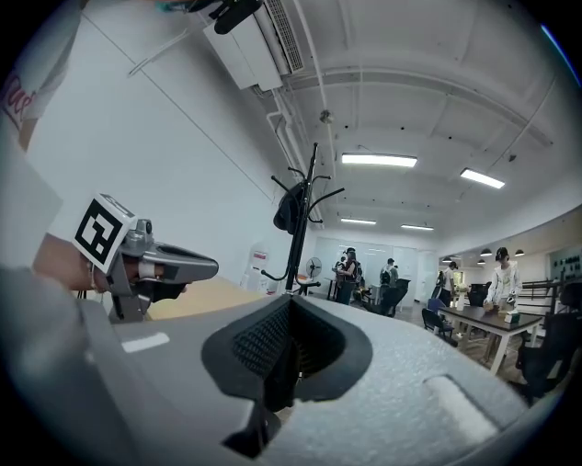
Depth reading at pixel (373, 172)?
3.07 m
At which pixel can you see a rack, and how far away, in m?
(300, 227), 0.66 m
